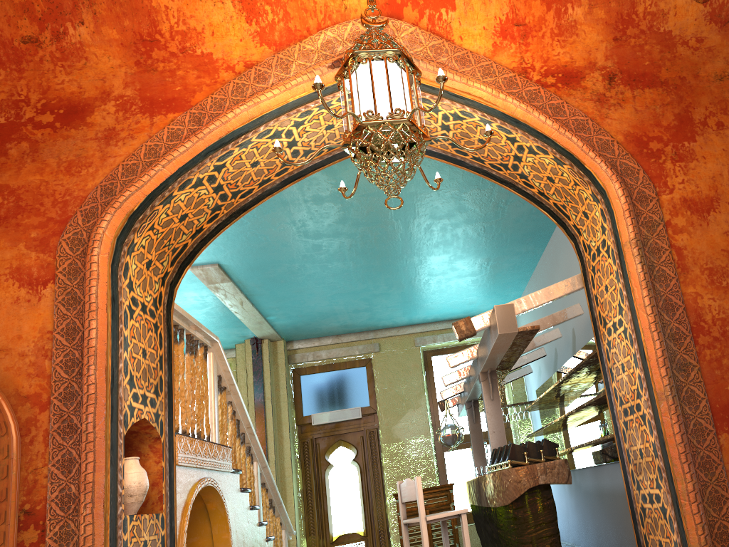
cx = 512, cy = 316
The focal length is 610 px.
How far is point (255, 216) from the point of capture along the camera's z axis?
6753mm

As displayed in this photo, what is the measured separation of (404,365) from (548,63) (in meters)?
7.95

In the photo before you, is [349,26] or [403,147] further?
[349,26]

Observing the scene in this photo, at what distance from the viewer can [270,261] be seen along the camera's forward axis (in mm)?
7969

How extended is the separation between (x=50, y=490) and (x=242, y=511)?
3052mm

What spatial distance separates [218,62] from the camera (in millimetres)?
4498

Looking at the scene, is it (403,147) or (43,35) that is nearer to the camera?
(403,147)

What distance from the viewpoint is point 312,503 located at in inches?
438

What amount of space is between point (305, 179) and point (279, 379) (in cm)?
599

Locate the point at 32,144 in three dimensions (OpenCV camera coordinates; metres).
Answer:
(-3.31, -1.18, 4.17)

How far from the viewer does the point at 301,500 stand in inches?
438

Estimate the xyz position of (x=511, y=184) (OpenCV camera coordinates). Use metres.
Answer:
(-0.01, -1.26, 5.74)

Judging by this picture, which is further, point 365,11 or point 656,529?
point 656,529

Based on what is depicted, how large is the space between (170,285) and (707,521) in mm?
4589

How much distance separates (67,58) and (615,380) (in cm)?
478

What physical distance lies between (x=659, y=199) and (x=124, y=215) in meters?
3.84

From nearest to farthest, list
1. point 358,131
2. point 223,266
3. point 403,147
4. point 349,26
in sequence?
point 358,131
point 403,147
point 349,26
point 223,266

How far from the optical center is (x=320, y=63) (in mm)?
4539

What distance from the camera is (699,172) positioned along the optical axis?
4865 mm

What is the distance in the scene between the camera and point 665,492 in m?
4.36

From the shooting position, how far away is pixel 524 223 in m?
8.25

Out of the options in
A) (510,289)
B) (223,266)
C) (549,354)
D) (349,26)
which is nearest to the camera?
(349,26)

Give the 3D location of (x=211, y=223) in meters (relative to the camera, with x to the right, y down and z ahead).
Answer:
(-2.55, -0.79, 5.12)
